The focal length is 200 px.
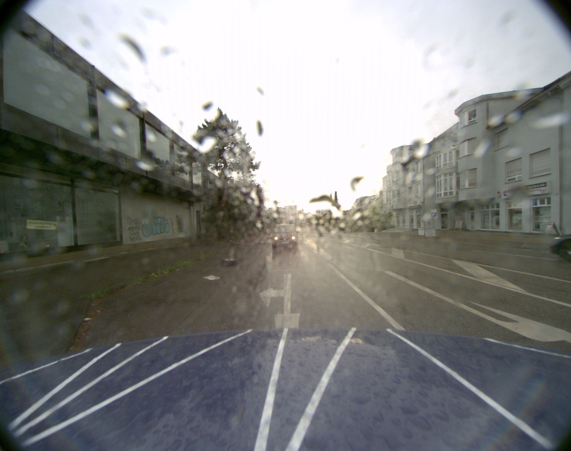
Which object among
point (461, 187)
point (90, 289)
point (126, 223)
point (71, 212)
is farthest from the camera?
point (461, 187)

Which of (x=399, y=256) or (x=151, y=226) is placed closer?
(x=399, y=256)

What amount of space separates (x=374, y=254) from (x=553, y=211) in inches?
521

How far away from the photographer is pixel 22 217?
24.2 feet

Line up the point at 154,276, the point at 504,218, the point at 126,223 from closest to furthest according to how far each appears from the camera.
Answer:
the point at 154,276 → the point at 126,223 → the point at 504,218

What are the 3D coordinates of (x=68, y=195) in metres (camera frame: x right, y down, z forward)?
(-8.34, -1.25, 7.66)

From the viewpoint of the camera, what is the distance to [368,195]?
245ft

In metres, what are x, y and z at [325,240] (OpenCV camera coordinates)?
(4.04, 1.32, 20.82)

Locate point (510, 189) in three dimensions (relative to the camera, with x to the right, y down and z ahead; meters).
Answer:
(17.85, -3.04, 15.98)

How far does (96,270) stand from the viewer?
22.8 feet

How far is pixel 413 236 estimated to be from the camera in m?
21.1

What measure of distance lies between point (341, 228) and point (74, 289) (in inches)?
2112

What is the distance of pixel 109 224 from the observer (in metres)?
11.2

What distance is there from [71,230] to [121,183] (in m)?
2.55

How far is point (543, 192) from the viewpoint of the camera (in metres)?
13.5

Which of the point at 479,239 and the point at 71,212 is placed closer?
the point at 71,212

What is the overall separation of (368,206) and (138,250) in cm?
5604

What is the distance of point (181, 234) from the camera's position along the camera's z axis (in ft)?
51.1

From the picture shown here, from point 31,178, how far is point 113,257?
406 centimetres

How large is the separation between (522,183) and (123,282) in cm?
2485

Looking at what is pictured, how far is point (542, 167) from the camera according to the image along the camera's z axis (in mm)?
13804

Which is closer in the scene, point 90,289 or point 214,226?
point 90,289

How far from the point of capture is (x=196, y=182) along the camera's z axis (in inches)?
688
